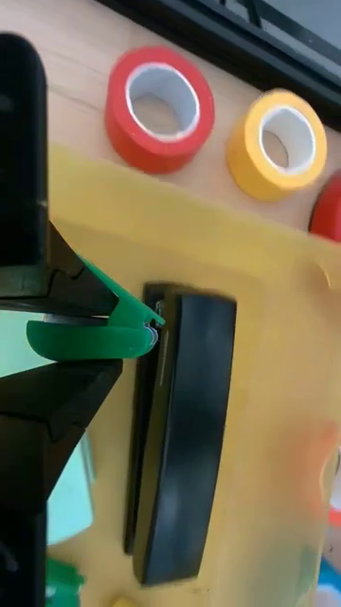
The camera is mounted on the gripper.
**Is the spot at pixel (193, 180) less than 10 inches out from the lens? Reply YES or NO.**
YES

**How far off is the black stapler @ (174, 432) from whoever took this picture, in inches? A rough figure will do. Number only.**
5

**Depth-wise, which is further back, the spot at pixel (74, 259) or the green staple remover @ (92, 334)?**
green staple remover @ (92, 334)

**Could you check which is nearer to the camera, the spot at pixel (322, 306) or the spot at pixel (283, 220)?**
spot at pixel (322, 306)

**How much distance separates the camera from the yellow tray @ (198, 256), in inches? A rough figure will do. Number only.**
7

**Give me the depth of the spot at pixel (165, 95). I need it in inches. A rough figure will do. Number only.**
7

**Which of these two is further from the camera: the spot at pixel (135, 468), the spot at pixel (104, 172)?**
spot at pixel (135, 468)

